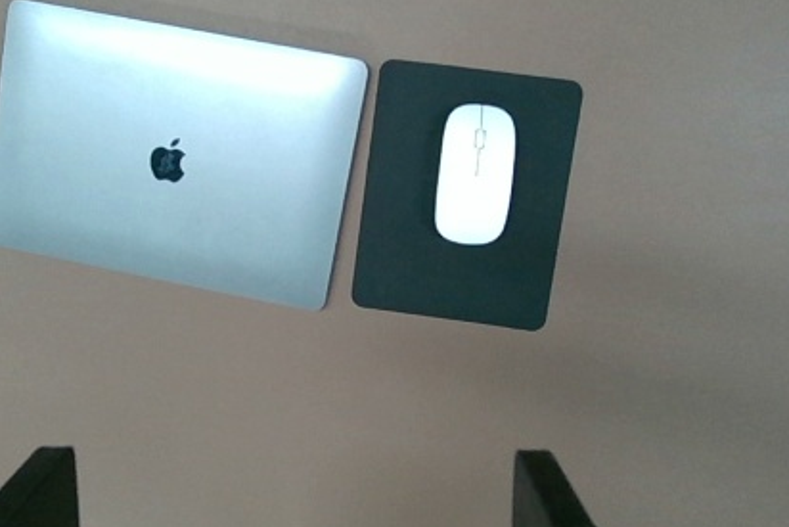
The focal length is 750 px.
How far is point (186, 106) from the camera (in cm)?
61.3
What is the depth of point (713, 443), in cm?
62.6
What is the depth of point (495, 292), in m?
0.622
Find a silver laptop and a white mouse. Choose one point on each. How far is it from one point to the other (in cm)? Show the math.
Silver laptop: at (163, 152), depth ≈ 62.0 cm
White mouse: at (477, 140), depth ≈ 58.7 cm
Difference in the image plane ≈ 25.6 cm
Depth difference = 62.0 − 58.7 = 3.3 cm
Straight-line distance = √(difference in the image plane² + depth difference²) = √(25.6² + 3.3²) = 25.8 cm
